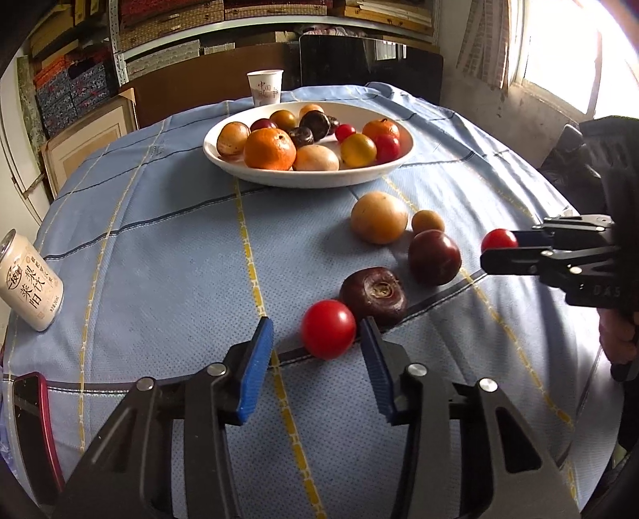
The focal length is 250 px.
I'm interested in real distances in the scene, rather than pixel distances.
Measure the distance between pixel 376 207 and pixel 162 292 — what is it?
0.173 meters

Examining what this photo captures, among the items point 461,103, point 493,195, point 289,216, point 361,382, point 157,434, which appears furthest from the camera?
point 461,103

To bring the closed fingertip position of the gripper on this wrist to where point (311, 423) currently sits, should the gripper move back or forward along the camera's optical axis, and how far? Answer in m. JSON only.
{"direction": "back", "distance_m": 0.022}

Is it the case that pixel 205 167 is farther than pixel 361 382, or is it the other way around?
pixel 205 167

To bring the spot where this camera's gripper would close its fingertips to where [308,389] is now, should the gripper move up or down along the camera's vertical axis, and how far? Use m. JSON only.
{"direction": "down", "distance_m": 0.034}

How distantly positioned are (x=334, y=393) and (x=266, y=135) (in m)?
0.197

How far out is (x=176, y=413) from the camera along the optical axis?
6.0cm

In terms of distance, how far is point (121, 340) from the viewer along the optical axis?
131 mm

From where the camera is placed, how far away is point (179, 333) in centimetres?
13.9

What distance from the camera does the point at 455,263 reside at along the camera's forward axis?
148mm

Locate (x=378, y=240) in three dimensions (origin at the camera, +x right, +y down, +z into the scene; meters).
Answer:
(0.046, -0.017, 0.180)

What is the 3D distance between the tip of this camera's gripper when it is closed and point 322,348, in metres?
0.016

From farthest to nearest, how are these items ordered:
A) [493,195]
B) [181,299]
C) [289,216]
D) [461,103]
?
[461,103], [493,195], [289,216], [181,299]

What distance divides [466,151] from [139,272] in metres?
0.453

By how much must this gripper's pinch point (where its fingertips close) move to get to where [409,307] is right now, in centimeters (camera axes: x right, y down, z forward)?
(6.2, -0.5, 2.3)

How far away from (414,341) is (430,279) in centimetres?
4.3

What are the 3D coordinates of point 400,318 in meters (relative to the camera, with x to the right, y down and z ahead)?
(0.050, 0.033, 0.138)

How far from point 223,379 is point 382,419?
0.289 feet

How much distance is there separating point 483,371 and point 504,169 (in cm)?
35.9

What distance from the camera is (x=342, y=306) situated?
0.421 feet

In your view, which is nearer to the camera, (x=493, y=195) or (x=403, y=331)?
(x=403, y=331)

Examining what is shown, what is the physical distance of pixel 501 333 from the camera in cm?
13.6

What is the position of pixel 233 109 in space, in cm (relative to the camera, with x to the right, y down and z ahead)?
(-18.1, -33.5, 43.8)

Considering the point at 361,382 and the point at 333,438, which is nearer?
the point at 333,438

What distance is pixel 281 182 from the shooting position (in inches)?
7.87

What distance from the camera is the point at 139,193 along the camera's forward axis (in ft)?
0.790

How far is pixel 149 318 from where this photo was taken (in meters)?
0.144
